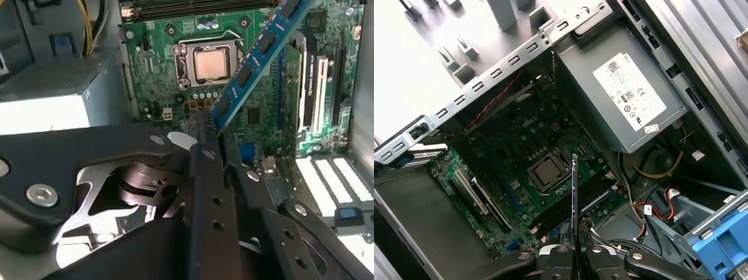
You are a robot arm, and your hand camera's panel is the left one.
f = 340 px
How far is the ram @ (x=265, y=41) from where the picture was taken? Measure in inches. ~6.4 inches
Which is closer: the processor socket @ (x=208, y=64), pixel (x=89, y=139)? pixel (x=89, y=139)
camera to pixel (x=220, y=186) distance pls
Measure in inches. ~4.2 inches
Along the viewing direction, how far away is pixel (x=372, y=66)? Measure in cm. ~34.2 centimeters
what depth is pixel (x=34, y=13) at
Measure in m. ~0.359 meters
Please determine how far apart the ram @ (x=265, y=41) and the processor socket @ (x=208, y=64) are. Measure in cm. ~20.7 centimeters
